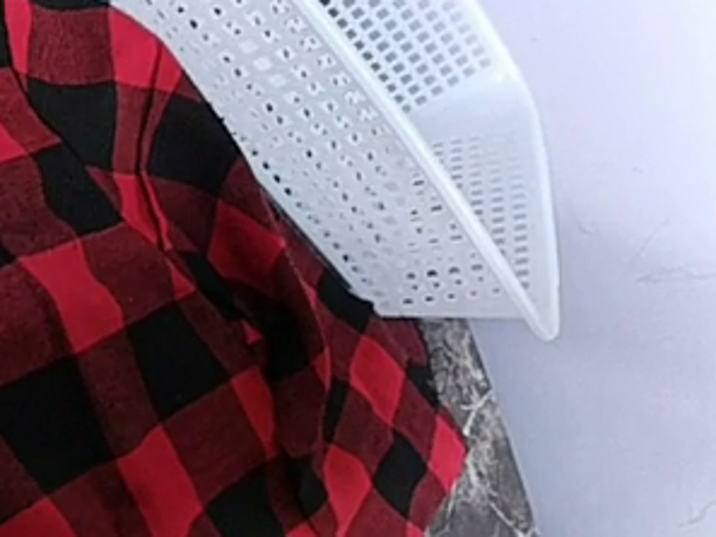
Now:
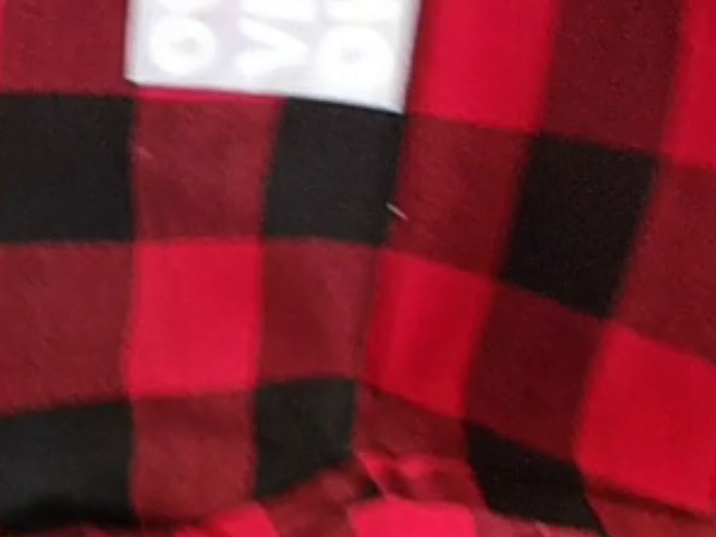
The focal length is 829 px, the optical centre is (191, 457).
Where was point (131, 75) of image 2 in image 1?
moved
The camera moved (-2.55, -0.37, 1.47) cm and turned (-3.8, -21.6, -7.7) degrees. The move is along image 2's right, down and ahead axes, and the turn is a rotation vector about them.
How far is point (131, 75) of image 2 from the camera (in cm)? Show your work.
Match in image 1: it moved, so can't triangulate
Estimated depth ≈ 19.1 cm
